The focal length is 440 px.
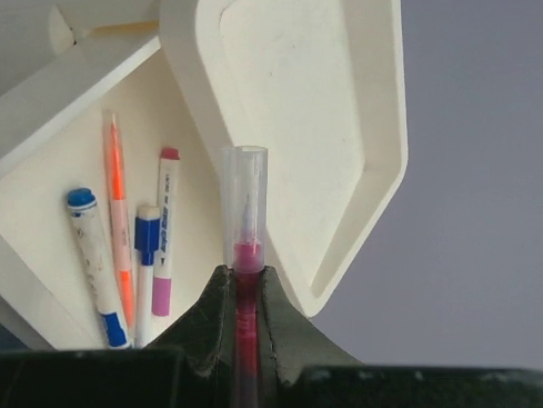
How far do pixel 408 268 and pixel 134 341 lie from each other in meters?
0.294

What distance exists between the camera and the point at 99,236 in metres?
0.250

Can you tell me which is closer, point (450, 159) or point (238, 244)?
point (238, 244)

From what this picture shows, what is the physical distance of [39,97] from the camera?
0.187 meters

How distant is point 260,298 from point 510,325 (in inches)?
15.32

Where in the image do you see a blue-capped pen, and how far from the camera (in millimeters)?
(91,262), 252 millimeters

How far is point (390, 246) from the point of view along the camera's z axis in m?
0.483

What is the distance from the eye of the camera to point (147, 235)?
0.291 m

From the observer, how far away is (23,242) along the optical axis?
221mm

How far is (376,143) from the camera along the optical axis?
1.398 ft

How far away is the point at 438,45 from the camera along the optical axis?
0.531m

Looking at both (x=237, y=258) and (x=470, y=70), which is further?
(x=470, y=70)

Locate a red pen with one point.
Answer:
(243, 318)

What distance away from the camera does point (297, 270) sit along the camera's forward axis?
31.9 cm

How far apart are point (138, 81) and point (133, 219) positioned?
0.290 ft

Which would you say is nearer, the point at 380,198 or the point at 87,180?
the point at 87,180

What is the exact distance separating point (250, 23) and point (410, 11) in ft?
1.308

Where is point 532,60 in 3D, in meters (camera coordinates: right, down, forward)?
(0.278, -0.152, 0.483)

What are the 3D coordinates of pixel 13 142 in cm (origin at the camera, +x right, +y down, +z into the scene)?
(-9.5, -2.2, 15.6)
